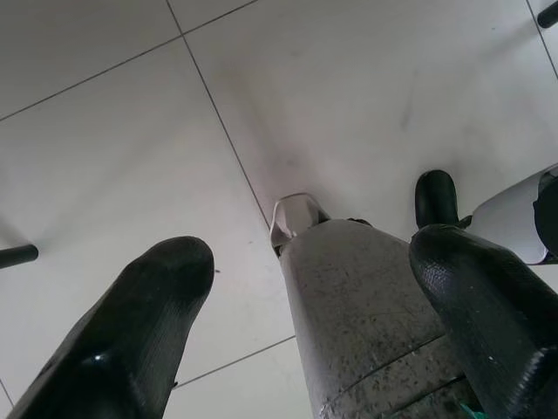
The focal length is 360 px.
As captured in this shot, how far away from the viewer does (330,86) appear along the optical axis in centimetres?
59.5

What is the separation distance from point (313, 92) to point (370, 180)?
17.8 cm

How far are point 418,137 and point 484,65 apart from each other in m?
0.16

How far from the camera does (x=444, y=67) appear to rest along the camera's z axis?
0.59 meters

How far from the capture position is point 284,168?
60.7 centimetres

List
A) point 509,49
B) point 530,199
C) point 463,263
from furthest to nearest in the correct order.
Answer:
point 509,49
point 530,199
point 463,263

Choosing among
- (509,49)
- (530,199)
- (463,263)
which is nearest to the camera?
(463,263)

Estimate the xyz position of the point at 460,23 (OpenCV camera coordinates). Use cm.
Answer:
(29.9, -31.0, 58.4)

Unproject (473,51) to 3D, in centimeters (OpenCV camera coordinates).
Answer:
(32.3, -26.3, 58.7)

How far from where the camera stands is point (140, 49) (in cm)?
58.8

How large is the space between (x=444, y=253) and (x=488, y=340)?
0.077 feet

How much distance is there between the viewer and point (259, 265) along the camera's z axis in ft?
2.03

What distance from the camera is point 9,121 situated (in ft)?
2.02

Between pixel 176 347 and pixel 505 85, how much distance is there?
2.272 ft

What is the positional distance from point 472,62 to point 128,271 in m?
0.67

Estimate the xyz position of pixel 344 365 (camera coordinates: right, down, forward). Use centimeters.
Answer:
(1.8, 4.4, 9.8)

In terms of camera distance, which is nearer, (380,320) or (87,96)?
(380,320)

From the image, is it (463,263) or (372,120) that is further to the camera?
(372,120)

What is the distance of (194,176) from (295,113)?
0.20 meters

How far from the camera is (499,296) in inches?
2.61

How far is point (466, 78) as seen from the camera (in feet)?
1.94

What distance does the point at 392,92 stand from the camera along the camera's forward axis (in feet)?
1.95
